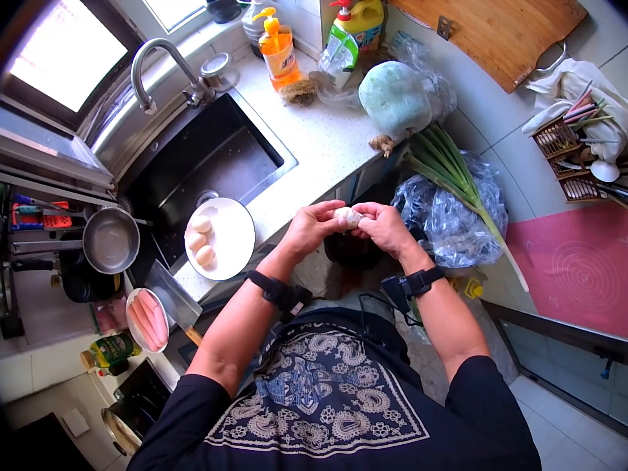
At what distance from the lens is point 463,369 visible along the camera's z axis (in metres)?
0.257

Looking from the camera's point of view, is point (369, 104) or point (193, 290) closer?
point (369, 104)

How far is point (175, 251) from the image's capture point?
0.832 m

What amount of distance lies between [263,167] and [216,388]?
0.719 metres

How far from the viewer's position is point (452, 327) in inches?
11.92

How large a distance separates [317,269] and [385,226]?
37.29 inches

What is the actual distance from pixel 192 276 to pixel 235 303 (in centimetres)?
33.5

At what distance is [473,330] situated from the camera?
281mm

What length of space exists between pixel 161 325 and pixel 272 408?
1.702ft

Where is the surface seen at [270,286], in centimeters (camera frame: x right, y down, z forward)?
(-6.8, 7.8, 36.0)

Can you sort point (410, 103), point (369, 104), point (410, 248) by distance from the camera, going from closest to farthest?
point (410, 248) < point (410, 103) < point (369, 104)

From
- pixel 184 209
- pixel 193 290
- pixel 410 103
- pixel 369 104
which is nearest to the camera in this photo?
pixel 410 103

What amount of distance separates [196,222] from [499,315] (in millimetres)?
1516

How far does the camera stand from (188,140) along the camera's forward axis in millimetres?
701

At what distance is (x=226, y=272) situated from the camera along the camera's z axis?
21.88 inches

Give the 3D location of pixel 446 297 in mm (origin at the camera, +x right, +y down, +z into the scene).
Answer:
(206, 96, 324)

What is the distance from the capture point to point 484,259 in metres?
0.557

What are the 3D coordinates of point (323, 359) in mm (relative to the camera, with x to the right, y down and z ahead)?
(12, 181, 319)

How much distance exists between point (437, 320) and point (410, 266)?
101 mm

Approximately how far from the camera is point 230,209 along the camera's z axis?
0.566 metres

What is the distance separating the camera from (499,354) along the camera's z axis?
3.625 ft

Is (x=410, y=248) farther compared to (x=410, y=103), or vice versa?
(x=410, y=103)

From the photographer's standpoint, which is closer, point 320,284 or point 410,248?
point 410,248
